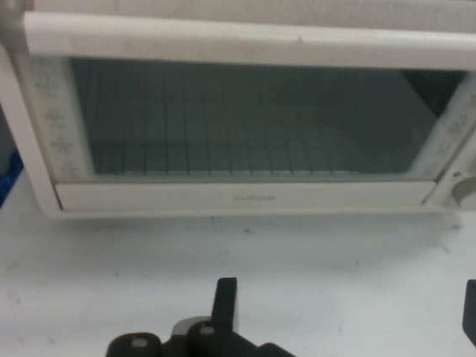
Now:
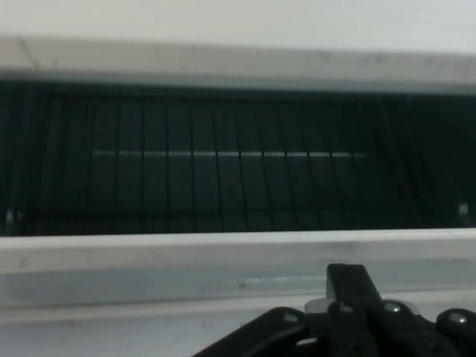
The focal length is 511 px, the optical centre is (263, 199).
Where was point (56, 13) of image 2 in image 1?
out of view
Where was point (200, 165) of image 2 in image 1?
[210, 111]
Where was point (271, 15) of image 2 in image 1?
out of view
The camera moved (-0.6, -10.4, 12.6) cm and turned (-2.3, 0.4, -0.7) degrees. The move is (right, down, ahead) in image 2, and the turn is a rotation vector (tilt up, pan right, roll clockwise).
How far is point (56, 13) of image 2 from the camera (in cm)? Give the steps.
Match in image 1: out of view, so can't triangulate
Depth ≈ 18.8 cm
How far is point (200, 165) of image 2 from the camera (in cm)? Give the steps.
Match in image 1: (210, 111)
Lens distortion: small
Corrected for the turn = (210, 111) rotated by (2.3, -0.4, 0.7) degrees = (207, 89)
Shift in y = 89 − 165 = -76 px
Pixels from centre = 89 − 199 = -110 px
Depth = (focal length × move down − pixels from centre × move ahead) ÷ shift = (511 × (-10.4) − (-110) × 12.6) ÷ (-76) = (-5314.4 − (-1386)) ÷ (-76) = -3928.4 ÷ (-76) = 51.7 cm
